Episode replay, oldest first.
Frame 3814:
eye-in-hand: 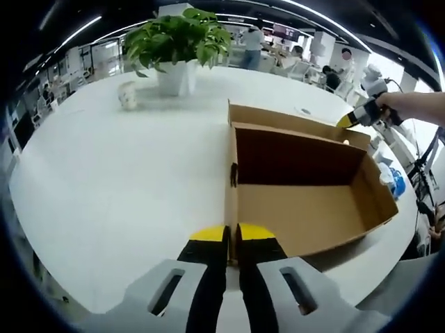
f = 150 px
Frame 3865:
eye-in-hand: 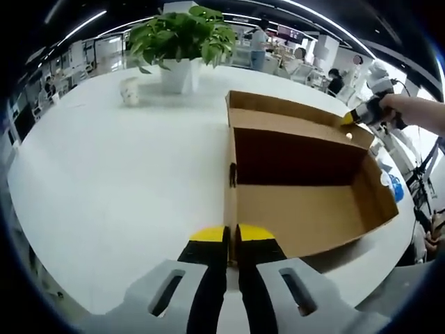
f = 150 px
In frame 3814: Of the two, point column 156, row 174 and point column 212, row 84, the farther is point column 212, row 84.
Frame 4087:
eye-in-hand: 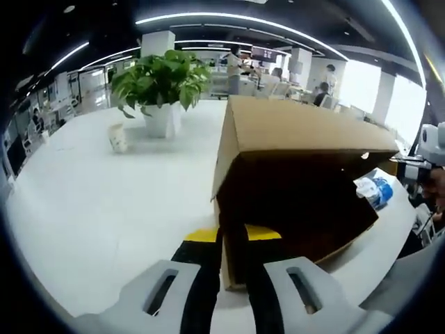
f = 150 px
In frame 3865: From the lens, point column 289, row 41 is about 2232 mm away.
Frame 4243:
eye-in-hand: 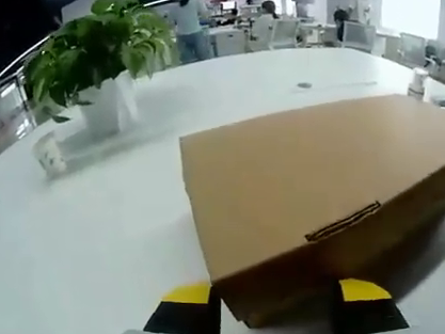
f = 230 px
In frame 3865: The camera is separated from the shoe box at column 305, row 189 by 232 mm.
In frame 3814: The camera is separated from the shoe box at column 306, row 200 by 208 mm.
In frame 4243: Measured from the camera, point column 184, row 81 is 719 mm away.
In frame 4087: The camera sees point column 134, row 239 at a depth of 196 mm.
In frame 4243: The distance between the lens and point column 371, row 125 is 148 mm.
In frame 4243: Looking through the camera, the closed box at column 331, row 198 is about 94 mm away.
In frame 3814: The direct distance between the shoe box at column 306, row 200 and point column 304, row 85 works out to 939 mm.
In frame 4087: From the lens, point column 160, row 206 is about 266 mm away.
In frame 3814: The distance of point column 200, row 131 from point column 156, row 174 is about 141 mm.
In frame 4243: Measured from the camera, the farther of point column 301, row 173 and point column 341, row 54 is point column 341, row 54.
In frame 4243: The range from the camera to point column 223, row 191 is 120 mm.
